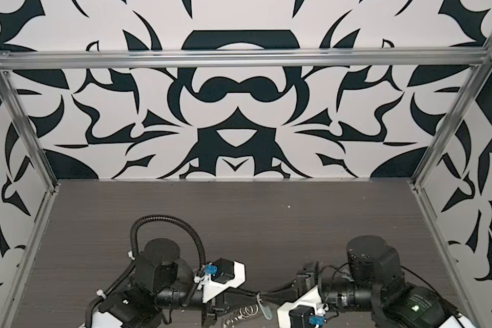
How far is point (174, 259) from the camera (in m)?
0.60
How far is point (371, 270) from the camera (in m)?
0.56
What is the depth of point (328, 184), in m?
1.24
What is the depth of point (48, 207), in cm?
122.0
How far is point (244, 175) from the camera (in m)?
1.26
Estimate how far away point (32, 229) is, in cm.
117.5
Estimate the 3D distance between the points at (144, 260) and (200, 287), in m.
0.10
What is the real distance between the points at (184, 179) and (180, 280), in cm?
65.9
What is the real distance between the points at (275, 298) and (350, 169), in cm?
75.4
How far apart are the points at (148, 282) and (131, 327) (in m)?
0.07
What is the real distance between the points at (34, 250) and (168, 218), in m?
0.74
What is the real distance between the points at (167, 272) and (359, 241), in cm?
29.4
